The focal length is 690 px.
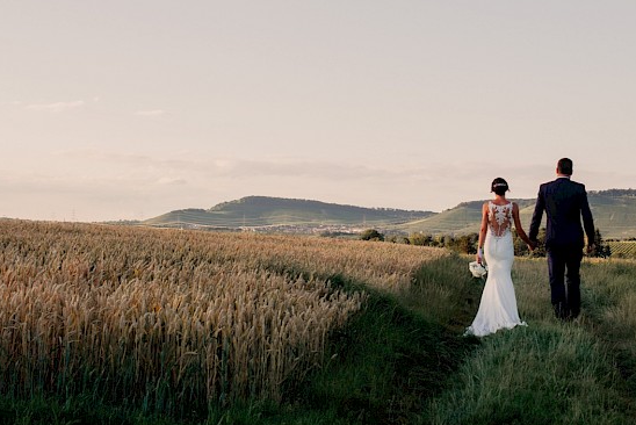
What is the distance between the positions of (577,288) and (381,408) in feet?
25.7

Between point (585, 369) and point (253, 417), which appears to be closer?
point (253, 417)

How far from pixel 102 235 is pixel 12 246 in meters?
10.3

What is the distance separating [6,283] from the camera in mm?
12051

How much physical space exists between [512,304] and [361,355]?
5.40 meters

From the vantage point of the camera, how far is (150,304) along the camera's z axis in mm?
10187

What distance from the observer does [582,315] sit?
18185mm

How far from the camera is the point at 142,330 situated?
934 cm

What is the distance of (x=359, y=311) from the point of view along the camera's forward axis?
13873 millimetres

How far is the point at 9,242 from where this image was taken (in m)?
23.3

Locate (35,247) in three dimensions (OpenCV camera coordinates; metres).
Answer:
(-8.41, 1.03, 21.32)

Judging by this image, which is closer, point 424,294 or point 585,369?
point 585,369

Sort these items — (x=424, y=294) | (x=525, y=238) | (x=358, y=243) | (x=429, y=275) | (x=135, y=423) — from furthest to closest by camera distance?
(x=358, y=243) > (x=429, y=275) > (x=424, y=294) > (x=525, y=238) > (x=135, y=423)

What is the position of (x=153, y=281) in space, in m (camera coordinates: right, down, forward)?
(-2.84, 1.19, 12.36)

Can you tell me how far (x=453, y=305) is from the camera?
2058cm

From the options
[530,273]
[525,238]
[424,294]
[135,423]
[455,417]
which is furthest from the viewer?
[530,273]

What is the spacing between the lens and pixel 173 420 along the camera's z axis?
330 inches

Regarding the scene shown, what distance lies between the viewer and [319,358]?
10858 millimetres

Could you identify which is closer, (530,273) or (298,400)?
(298,400)

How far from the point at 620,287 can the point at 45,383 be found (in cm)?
1925

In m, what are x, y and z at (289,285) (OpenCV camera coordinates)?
(-0.59, 1.52, 14.92)

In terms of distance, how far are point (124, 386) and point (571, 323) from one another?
1007 cm

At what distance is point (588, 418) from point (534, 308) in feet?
32.2
